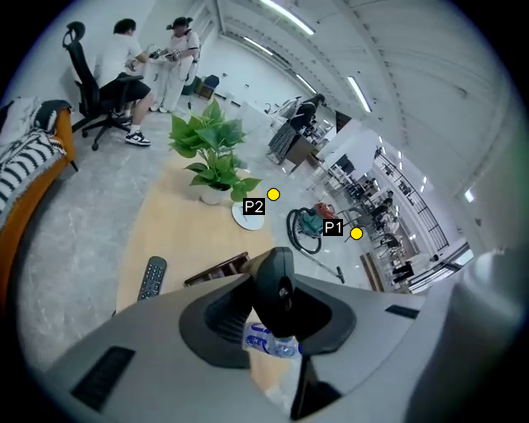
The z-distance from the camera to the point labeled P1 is three hundred four centimetres.
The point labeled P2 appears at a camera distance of one hundred seventy-two centimetres.
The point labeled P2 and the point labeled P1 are two hundred ninety-six centimetres apart.
